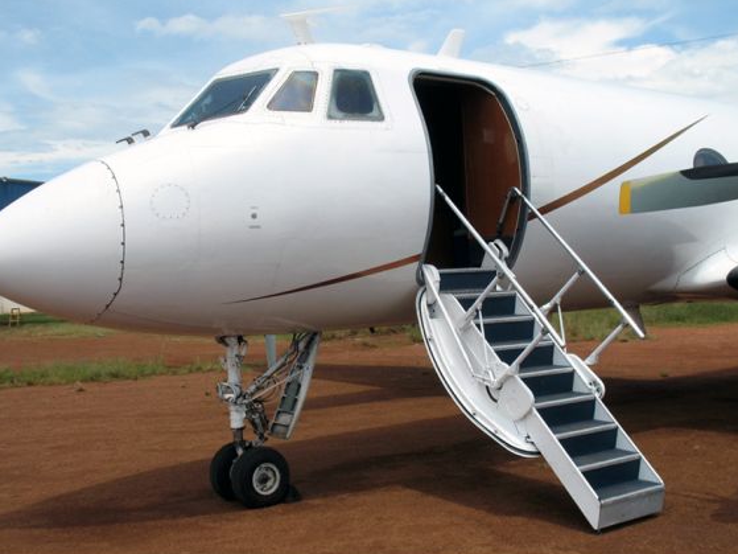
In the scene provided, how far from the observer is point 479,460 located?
898cm

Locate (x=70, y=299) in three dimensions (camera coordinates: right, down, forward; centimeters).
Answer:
(-227, 17, 631)

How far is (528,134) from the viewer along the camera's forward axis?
848 cm

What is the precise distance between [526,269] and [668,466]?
8.22ft

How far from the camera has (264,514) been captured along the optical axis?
712cm

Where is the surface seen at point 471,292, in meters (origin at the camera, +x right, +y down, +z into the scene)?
(0.98, 0.15, 7.88)

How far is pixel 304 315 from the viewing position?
732cm

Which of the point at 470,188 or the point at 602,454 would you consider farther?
the point at 470,188

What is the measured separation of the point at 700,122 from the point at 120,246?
7.79 metres

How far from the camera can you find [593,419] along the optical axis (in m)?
7.22

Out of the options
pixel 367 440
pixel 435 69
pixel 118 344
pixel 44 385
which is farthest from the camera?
pixel 118 344

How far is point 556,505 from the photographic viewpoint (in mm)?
7130

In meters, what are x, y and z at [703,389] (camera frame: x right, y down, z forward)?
(5.72, 1.92, 14.21)

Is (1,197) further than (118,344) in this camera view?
Yes

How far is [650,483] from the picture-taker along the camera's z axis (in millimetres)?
6764

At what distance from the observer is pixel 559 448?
257 inches

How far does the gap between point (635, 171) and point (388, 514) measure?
4.98 m

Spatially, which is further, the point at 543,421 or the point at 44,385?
the point at 44,385

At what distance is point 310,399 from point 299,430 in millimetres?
2805

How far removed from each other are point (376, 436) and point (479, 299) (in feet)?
13.7

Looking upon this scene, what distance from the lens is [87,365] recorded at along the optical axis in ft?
65.8

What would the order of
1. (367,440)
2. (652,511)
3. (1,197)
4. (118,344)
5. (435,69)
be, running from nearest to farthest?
(652,511) < (435,69) < (367,440) < (118,344) < (1,197)

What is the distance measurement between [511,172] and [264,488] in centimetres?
401
